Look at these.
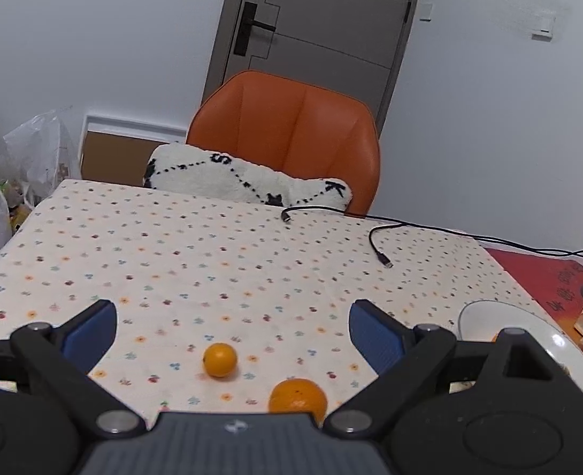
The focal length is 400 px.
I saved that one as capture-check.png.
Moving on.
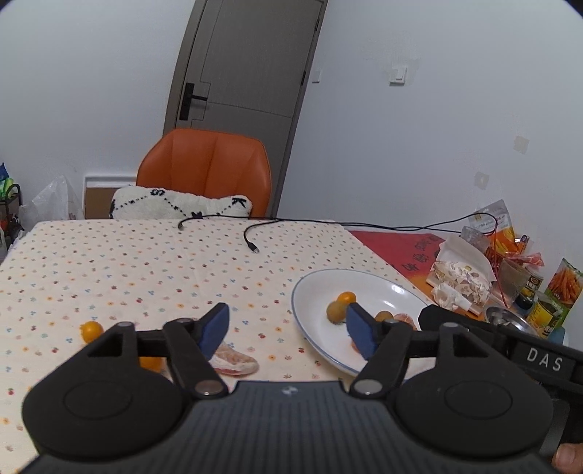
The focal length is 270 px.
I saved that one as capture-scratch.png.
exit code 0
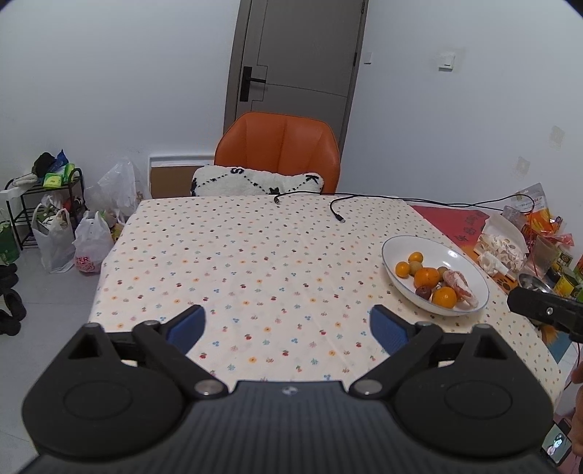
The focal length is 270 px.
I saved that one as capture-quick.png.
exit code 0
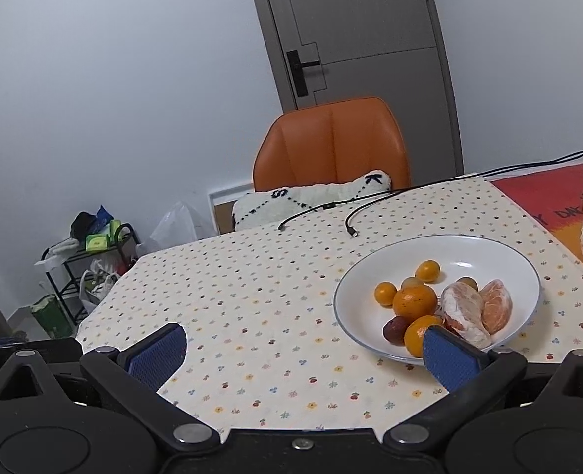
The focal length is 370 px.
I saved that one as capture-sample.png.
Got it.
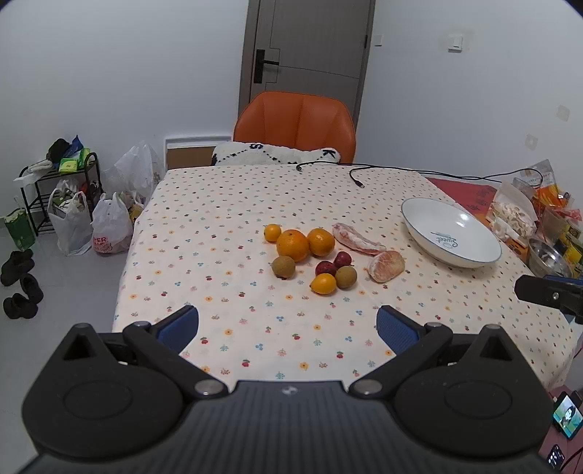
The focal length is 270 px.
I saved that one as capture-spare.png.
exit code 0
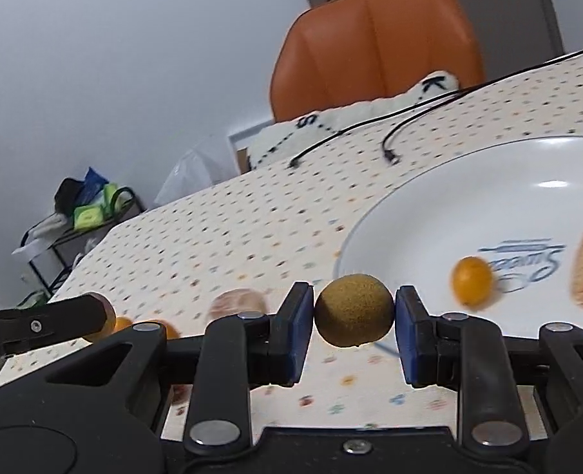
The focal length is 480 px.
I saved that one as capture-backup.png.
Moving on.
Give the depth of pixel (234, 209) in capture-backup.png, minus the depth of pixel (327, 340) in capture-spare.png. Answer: 0.294 meters
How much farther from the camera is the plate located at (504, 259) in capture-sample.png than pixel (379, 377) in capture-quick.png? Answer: 0.284 meters
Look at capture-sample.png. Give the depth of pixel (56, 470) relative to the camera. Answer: about 0.040 meters
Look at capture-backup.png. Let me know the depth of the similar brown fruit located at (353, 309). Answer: about 0.129 meters
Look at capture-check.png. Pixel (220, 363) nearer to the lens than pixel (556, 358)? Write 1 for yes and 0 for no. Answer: 1
